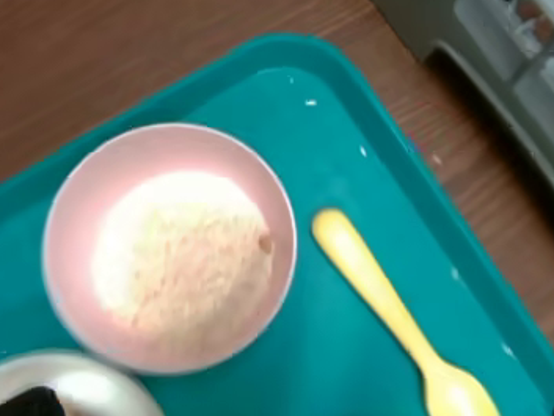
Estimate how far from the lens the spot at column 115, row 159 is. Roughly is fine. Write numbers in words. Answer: twenty-five centimetres
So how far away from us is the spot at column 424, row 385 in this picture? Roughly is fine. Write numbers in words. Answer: twenty-seven centimetres
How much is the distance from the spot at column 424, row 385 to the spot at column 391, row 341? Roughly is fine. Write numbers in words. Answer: three centimetres
